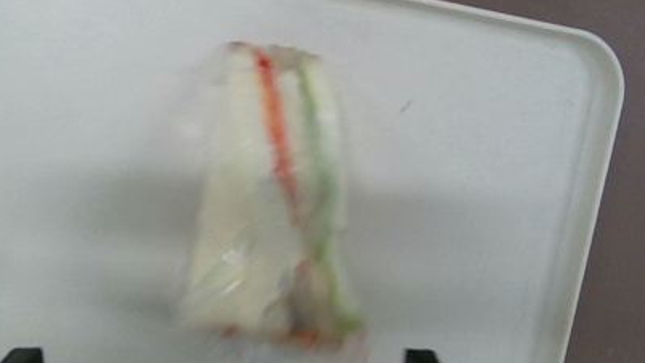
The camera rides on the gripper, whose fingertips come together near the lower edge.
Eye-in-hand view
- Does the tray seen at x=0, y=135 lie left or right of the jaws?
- Left.
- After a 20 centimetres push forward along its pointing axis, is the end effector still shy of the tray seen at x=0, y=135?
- No.
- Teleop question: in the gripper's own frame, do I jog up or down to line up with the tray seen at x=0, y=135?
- Up.
